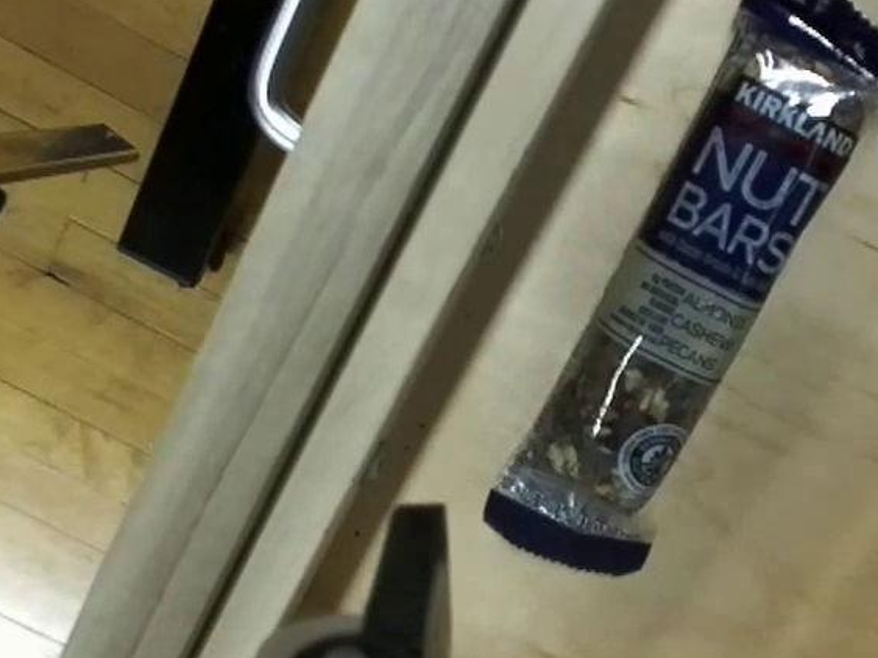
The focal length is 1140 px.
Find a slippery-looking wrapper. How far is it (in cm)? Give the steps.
Position in the image: (816, 66)
Edges: (564, 564), (851, 3)
Apparent span = sqrt((851 - 564)^2 + (564 - 3)^2) = 630 px
Actual span ≈ 15.7 cm
Depth = focal length * actual span / apparent span = 1140 * 15.7 / 630 = 28.4 cm
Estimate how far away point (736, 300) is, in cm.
27.4
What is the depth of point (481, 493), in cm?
31.4
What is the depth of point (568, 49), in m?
0.19
